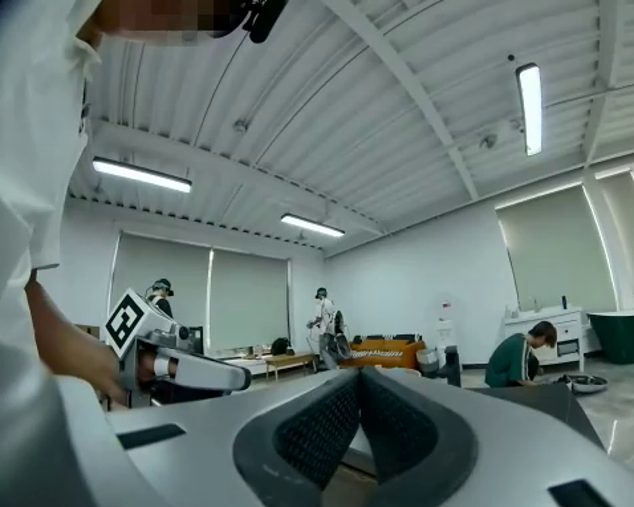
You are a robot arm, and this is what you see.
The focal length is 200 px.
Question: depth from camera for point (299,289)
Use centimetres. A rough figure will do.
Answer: approx. 497 centimetres

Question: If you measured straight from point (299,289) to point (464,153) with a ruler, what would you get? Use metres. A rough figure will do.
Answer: approx. 4.37 metres

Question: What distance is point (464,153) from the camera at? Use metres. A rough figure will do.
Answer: approx. 2.01 metres

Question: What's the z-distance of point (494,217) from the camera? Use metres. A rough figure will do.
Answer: approx. 2.49 metres

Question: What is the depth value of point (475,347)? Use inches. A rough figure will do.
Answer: approx. 93 inches

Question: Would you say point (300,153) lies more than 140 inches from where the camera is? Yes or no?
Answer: no

